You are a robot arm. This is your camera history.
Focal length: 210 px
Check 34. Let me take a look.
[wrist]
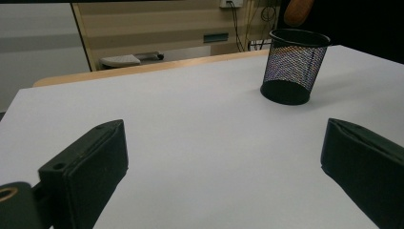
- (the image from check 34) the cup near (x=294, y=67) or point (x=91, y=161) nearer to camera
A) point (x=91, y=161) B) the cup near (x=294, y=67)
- A) point (x=91, y=161)
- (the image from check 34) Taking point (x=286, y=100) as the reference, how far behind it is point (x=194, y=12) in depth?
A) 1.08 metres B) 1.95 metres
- A) 1.08 metres
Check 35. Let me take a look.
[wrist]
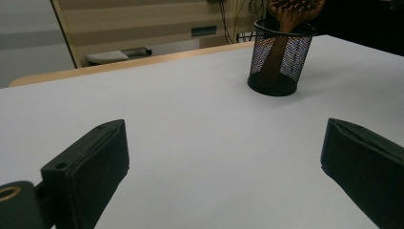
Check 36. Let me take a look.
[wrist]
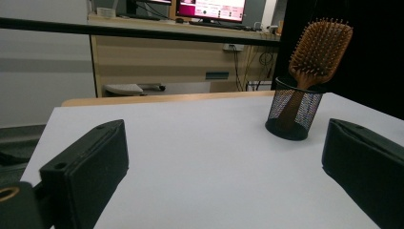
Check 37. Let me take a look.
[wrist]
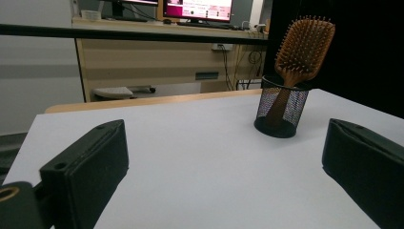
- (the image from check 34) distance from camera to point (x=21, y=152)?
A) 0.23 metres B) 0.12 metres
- A) 0.23 metres
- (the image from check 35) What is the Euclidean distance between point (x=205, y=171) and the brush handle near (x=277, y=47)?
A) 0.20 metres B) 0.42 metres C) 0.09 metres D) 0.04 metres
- A) 0.20 metres
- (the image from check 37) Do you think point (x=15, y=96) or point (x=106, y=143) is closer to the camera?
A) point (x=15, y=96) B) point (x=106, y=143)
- B) point (x=106, y=143)
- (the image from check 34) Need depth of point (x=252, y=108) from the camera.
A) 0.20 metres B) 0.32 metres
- B) 0.32 metres
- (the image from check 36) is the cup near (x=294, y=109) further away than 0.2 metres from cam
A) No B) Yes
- B) Yes
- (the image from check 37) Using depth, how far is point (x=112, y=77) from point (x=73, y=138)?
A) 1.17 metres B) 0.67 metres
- A) 1.17 metres
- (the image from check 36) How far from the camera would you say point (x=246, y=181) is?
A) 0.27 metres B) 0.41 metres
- A) 0.27 metres
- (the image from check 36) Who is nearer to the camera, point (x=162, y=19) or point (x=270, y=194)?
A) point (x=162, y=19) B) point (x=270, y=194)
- B) point (x=270, y=194)
